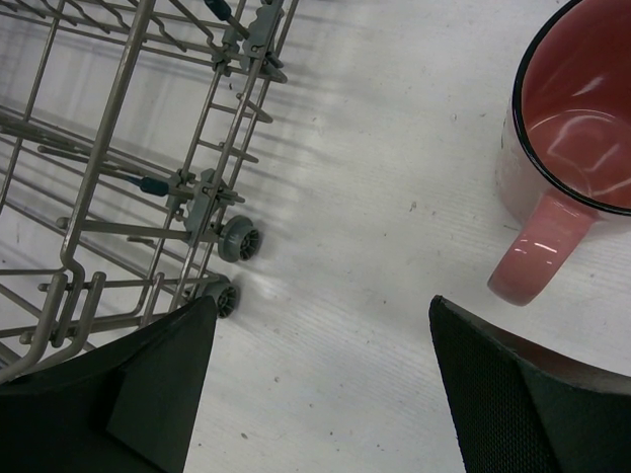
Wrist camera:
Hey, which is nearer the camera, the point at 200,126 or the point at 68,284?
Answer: The point at 68,284.
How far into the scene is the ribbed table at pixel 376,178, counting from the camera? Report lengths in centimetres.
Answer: 28.1 cm.
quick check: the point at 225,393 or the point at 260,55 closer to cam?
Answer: The point at 260,55.
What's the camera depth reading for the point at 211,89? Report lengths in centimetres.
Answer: 29.6 cm.
